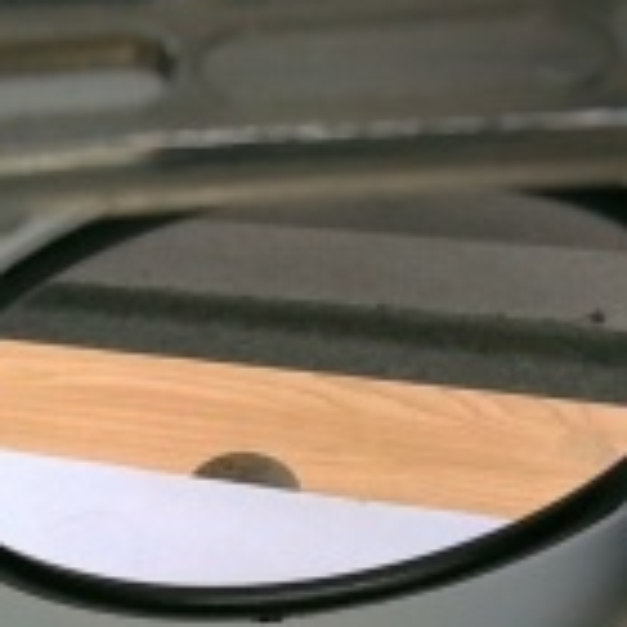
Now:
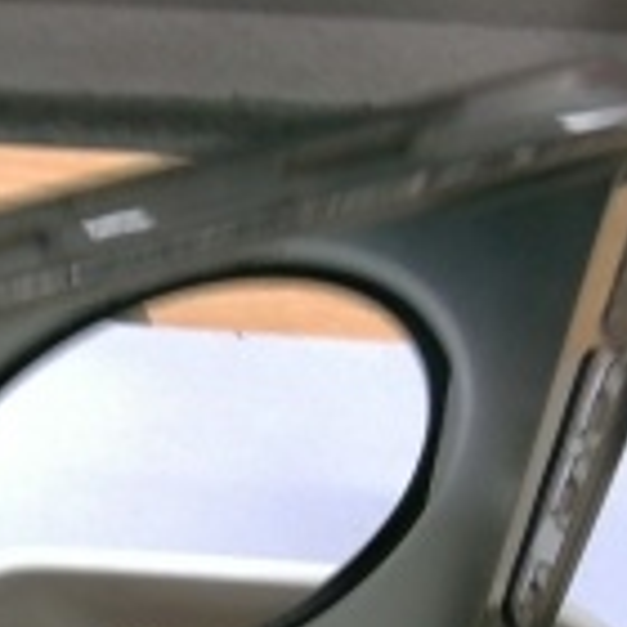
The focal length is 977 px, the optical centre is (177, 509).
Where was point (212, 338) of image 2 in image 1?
[339, 502]
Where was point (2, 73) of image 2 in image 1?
[177, 280]
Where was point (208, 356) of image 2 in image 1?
[341, 514]
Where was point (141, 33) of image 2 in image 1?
[300, 250]
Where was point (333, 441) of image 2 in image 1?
hidden
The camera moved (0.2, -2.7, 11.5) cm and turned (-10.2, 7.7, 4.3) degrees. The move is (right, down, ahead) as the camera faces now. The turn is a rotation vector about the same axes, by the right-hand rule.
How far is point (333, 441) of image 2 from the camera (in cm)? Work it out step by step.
In image 1: hidden, so can't triangulate
Estimated depth ~ 25.2 cm
